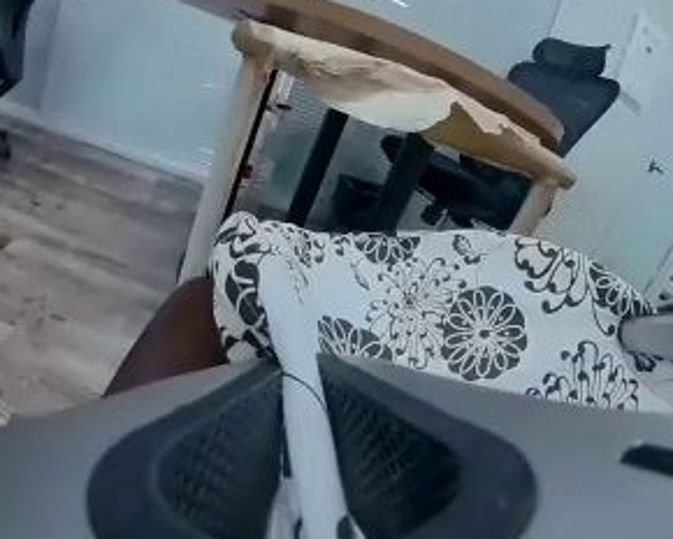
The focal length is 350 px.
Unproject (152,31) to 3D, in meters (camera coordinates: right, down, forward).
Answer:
(-0.728, -0.915, 1.044)

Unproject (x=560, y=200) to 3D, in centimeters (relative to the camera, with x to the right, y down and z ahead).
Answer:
(117.4, -29.8, 168.7)

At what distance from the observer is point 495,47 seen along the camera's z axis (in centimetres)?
123.7

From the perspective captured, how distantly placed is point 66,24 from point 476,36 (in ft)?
5.804

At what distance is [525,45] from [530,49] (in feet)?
0.108

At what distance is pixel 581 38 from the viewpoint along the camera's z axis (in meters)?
1.241

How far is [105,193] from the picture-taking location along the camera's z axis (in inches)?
41.09

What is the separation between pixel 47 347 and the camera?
575 millimetres

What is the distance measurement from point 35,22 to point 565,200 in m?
2.707

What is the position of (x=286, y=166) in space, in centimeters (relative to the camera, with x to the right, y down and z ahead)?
(-20.2, -41.9, 138.1)

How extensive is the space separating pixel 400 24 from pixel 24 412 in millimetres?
1606

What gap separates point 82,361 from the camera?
0.600 metres

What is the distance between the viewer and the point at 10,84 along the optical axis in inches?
25.46

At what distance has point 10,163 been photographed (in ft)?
2.921

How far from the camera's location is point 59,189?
36.67 inches

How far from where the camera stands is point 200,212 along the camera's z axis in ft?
1.019

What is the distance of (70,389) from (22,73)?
91.3 cm
